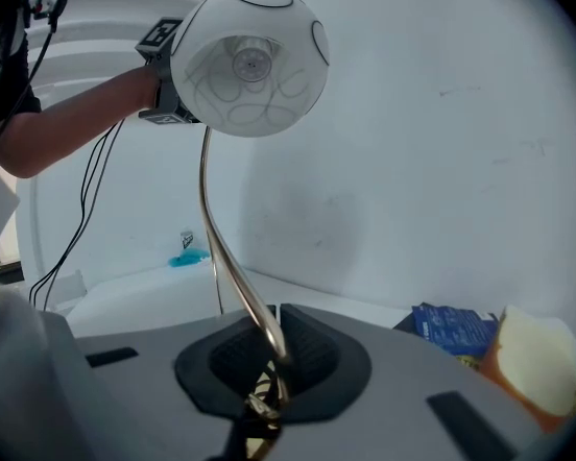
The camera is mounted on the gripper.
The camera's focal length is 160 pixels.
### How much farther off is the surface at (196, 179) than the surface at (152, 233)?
14.5 centimetres.

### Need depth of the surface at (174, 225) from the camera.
68.7 centimetres.

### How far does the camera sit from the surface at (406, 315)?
19.8 centimetres.

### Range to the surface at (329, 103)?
24.6 centimetres.

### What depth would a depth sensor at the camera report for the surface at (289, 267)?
38.0 centimetres.

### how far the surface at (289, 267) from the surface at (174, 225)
66.5 centimetres.

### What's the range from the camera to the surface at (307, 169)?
30.6 centimetres.

